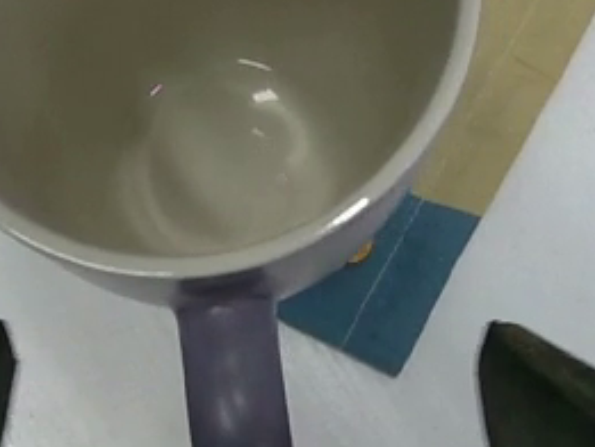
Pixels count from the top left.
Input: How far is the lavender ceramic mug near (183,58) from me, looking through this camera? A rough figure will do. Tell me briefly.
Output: Close to 194 millimetres.
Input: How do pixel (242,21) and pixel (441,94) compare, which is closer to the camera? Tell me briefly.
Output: Pixel (441,94), by the look of it.
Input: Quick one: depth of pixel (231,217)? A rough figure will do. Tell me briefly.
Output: Its depth is about 200 millimetres.
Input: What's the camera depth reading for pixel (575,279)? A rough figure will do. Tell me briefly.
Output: Close to 324 millimetres.
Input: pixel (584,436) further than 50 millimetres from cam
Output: Yes
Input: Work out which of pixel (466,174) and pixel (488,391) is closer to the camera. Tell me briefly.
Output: Pixel (488,391) is closer to the camera.
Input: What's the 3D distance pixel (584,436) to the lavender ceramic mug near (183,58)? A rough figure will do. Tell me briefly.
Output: About 123 millimetres, straight-line.
